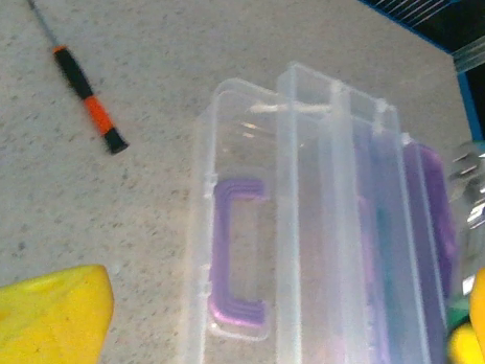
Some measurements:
Q1. how far forward must the claw go to be level with the orange-handled screwdriver near x=89, y=103
Measure in mm.
A1. About 225 mm.

Q2. Identify whether the orange-handled screwdriver near x=89, y=103 is left or right of the gripper in the image.
A2. Left.

